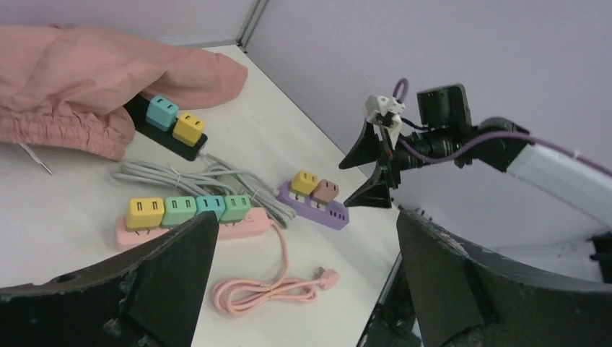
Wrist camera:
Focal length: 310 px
1. Would a sideways shift to the camera's left take the gripper away from or toward the yellow plug near (190, 126)?
toward
2. Looking through the camera, which side of the pink plug near (328, 278) does the yellow plug near (190, 126) sit on, left or right?
left
